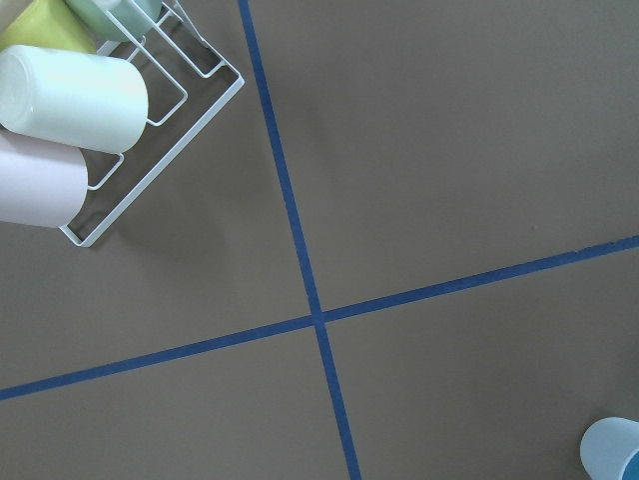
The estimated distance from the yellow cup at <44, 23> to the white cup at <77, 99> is 5.7 cm.
